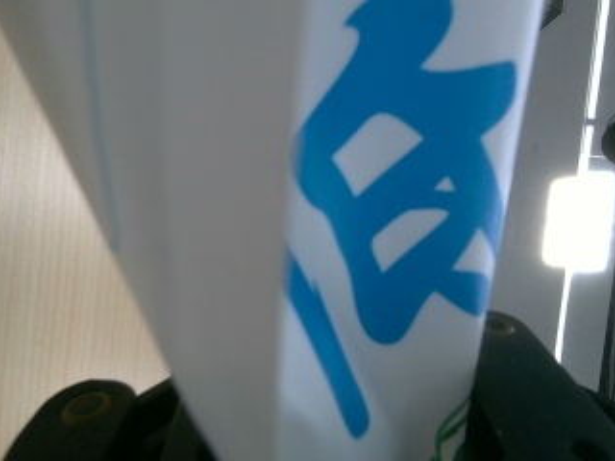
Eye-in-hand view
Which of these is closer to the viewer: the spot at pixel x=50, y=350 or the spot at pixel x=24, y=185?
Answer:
the spot at pixel x=24, y=185
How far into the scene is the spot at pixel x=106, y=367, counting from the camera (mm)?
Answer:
320 millimeters
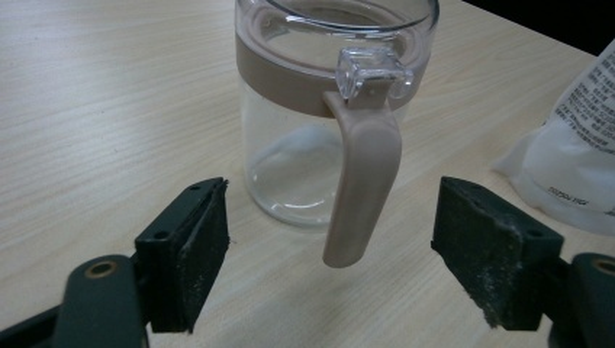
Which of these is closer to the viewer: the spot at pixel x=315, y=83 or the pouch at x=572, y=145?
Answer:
the spot at pixel x=315, y=83
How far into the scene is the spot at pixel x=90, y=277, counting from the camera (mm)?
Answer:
63 millimeters
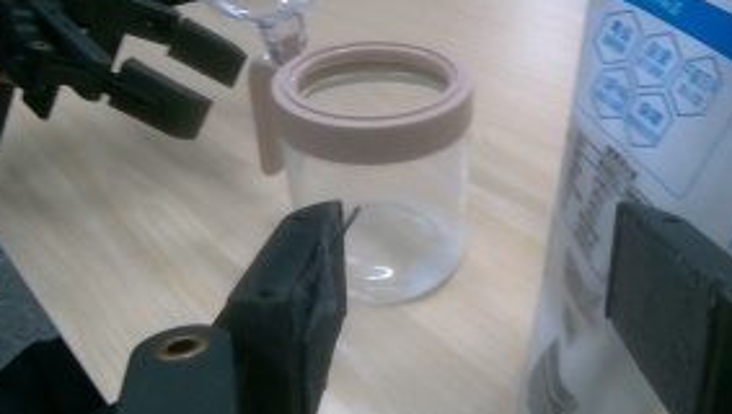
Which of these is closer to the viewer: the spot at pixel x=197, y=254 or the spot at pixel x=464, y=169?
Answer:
the spot at pixel x=464, y=169
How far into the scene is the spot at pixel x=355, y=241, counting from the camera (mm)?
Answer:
230 millimeters
